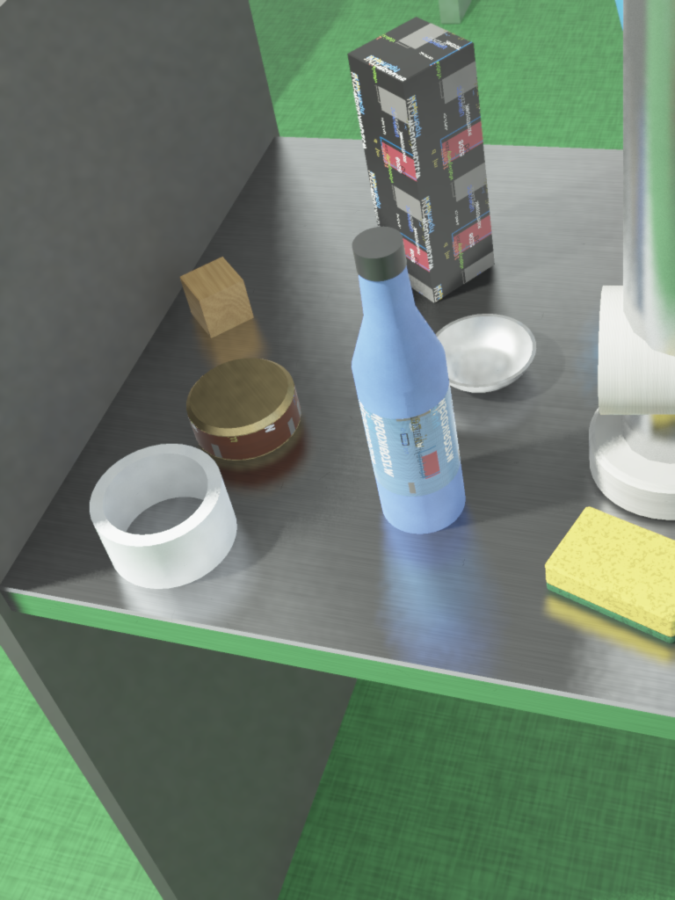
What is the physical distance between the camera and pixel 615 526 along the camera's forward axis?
797 mm

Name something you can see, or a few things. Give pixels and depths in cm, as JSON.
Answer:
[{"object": "can", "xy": [243, 409], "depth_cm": 92.0}]

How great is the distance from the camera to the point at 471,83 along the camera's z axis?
0.916 metres

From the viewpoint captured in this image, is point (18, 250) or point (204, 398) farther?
point (204, 398)

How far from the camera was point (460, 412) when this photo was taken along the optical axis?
36.56 inches

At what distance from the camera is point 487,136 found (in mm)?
2621

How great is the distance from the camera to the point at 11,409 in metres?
0.875

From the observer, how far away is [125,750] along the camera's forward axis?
1.101 meters

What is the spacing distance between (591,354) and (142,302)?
0.375 m

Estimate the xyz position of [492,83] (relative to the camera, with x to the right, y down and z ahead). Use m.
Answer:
(0.351, -0.828, 2.764)

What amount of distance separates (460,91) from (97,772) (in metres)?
0.641

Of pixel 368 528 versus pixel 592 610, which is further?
pixel 368 528

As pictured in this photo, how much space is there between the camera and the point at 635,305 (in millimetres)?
734

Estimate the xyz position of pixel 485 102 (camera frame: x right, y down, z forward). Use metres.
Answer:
(0.329, -0.773, 2.716)

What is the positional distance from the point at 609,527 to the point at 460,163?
0.326 metres

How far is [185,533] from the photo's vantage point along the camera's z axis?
827 mm

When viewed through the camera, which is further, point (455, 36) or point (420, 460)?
point (455, 36)
